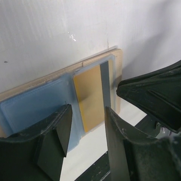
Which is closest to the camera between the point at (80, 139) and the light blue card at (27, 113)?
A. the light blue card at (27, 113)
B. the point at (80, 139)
A.

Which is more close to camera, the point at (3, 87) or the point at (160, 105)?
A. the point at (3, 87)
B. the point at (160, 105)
A.

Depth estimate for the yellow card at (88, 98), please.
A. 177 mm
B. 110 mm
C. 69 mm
A.

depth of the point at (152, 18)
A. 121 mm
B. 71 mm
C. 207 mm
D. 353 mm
C.

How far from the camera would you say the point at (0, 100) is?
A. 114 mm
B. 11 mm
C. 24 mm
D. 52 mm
A.

